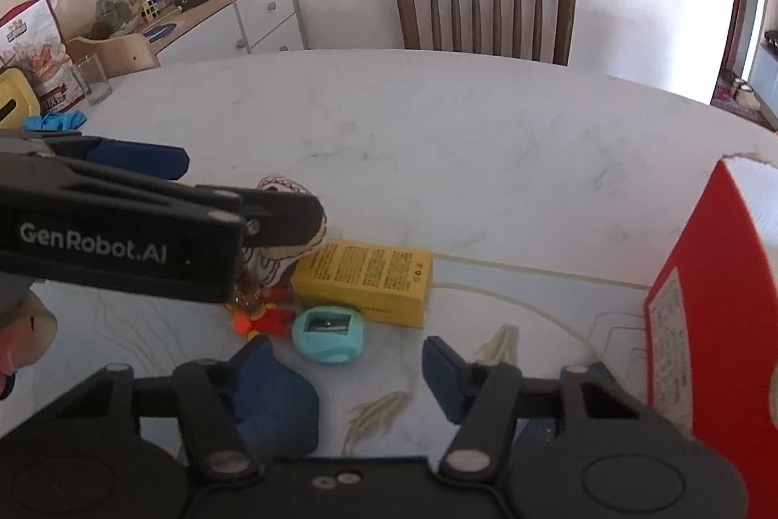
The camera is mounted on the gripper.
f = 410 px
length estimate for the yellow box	7 centimetres
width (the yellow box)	4 centimetres
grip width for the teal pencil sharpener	4 centimetres
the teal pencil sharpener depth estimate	20 centimetres
